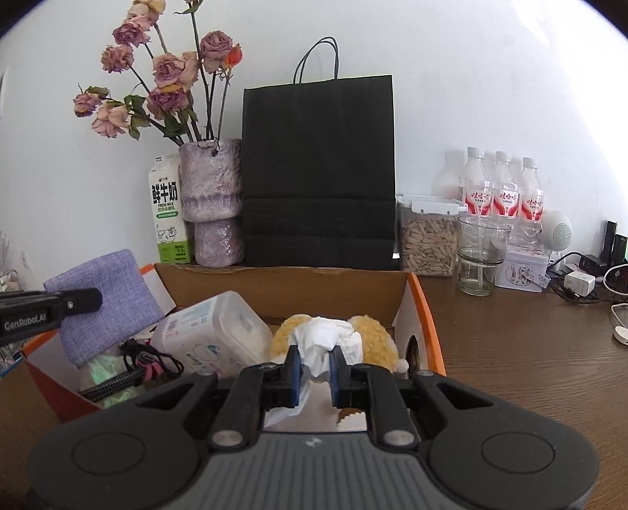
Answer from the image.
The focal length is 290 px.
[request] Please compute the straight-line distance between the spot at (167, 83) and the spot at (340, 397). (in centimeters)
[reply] about 47.1 cm
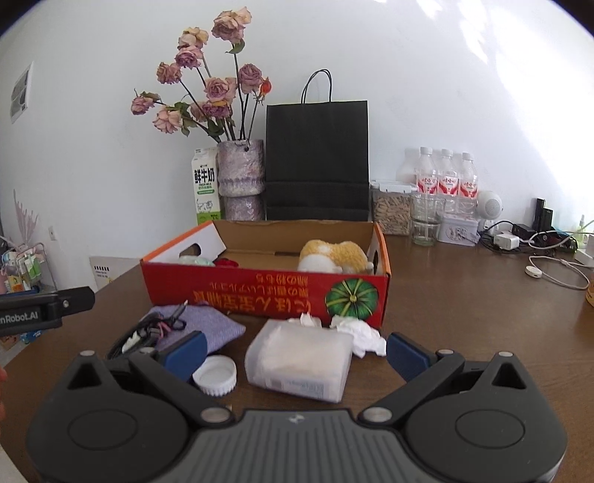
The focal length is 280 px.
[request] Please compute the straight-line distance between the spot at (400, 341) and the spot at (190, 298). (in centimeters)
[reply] about 29.8 cm
